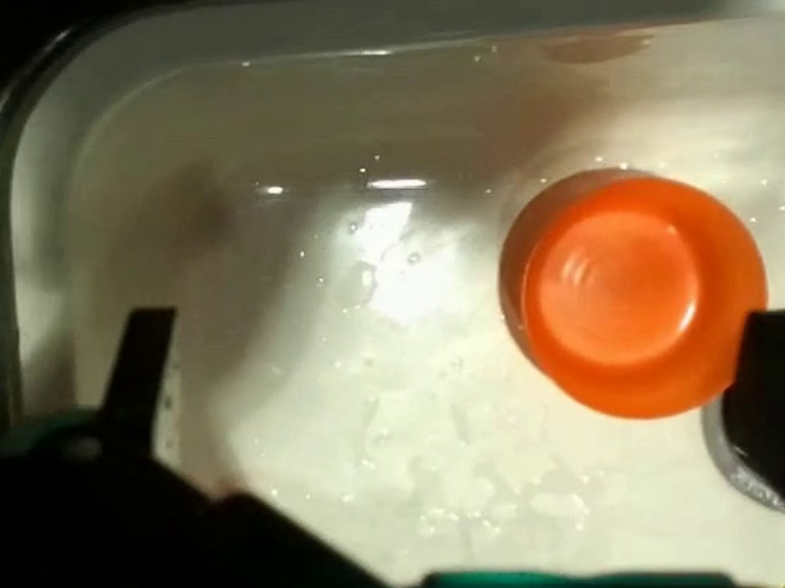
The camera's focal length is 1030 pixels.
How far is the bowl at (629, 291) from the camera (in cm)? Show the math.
True size ≈ 12.1 cm
Opposite edges: (575, 401), (679, 182)
Size in pixels = √((679 − 575)² + (401 − 182)²) = 242 px
Depth = focal length × true size / size in pixels = 1030 × 12.1 / 242 = 51.5 cm
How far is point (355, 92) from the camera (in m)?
0.547
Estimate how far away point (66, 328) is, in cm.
40.2
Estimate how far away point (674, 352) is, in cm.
53.2
